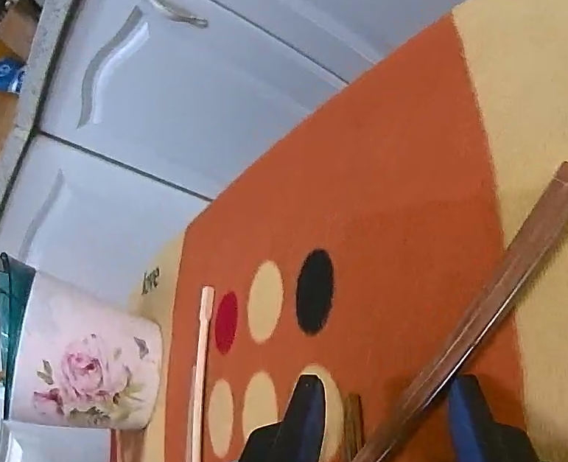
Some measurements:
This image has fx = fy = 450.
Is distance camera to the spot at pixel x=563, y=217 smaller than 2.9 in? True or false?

False

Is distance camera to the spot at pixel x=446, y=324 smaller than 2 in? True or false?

False

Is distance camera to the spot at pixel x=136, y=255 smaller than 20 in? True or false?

False

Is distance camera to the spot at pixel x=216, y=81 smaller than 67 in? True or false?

True

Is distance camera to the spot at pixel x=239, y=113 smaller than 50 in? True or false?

True

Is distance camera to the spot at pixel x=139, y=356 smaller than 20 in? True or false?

True

